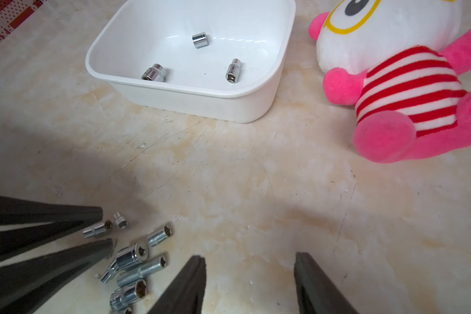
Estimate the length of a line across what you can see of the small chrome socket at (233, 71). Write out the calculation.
True size ≈ 3.3 cm
Edge pixels: (230, 82), (237, 59)
Size in pixels = √((237 - 230)² + (82 - 59)²) = 24 px
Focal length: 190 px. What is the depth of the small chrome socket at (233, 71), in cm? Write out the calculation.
Distance = focal length · true size / size in pixels = 190 · 3.3 / 24 = 26.1 cm
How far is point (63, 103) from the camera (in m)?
0.308
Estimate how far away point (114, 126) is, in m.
0.271
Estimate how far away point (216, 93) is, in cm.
17.6
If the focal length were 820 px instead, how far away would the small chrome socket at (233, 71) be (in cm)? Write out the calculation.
Distance = focal length · true size / size in pixels = 820 · 3.3 / 24 = 112.8 cm
